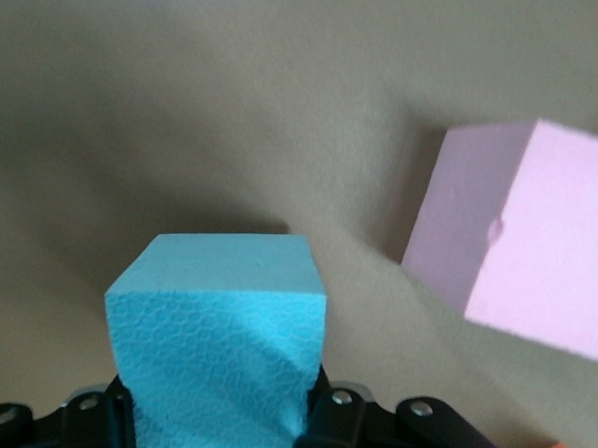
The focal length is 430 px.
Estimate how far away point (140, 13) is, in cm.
17.4
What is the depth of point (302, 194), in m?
0.183
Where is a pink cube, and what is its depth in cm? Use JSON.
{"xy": [520, 244], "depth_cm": 12.4}
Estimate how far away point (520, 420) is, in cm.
19.4
